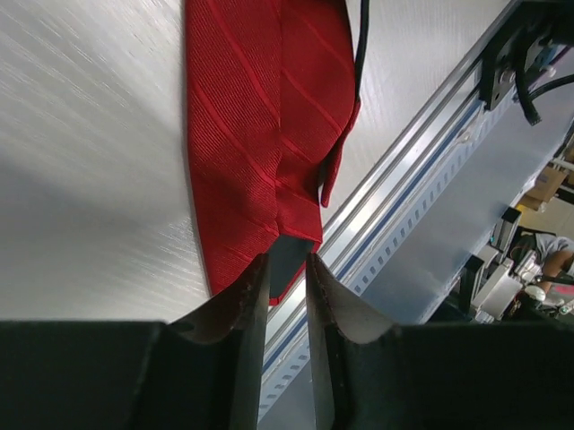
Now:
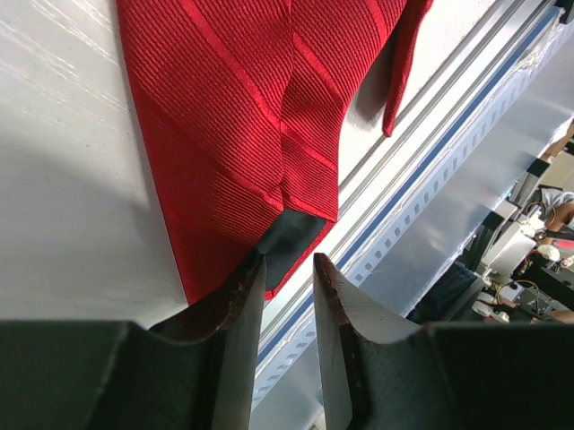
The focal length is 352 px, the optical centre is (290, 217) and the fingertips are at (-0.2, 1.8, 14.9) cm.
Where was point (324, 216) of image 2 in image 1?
[311, 238]
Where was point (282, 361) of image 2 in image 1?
[279, 380]
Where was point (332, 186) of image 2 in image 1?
[315, 217]
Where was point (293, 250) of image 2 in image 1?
[291, 265]
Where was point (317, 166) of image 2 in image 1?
[302, 205]
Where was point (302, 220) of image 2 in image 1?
[295, 243]
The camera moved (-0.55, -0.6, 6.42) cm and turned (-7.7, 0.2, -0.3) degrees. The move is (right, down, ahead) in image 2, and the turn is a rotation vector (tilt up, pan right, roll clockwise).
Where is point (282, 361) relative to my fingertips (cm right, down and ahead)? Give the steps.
In image 1: (279, 380)
Lens distortion: small
Corrected for the turn = (279, 380) rotated by (7.7, -0.2, 0.3) degrees = (278, 326)
Disparity in y = 326 - 361 = -35 px
Pixels from centre = 326 - 217 = 109 px
Depth = (focal length * move down - pixels from centre * move ahead) / disparity = (352 * (-0.6) - 109 * 6.42) / (-35) = (-211.2 - 699.78) / (-35) = -910.98 / (-35) = 26.0 cm
Right of the camera = (x - centre x) * depth / focal length = (282 - 290) * 26.0 / 352 = -0.6 cm
Down from the camera = (y - centre y) * depth / focal length = (361 - 217) * 26.0 / 352 = 10.6 cm
From the fingertips = (right, down, depth) - fingertips = (-0.6, 10.6, 26.0) - (-0.2, 1.8, 14.9) = (-0.4, 8.8, 11.1) cm
Between the fingers? no
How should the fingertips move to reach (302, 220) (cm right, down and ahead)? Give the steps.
In image 1: (295, 243)
Lens distortion: too large to triangulate
Depth: about 14.6 cm
Right of the camera = (x - centre x) * depth / focal length = (302 - 290) * 14.6 / 352 = 0.5 cm
Down from the camera = (y - centre y) * depth / focal length = (220 - 217) * 14.6 / 352 = 0.1 cm
From the fingertips = (right, down, depth) - fingertips = (0.5, 0.1, 14.6) - (-0.2, 1.8, 14.9) = (0.7, -1.7, -0.3) cm
Between the fingers? maybe
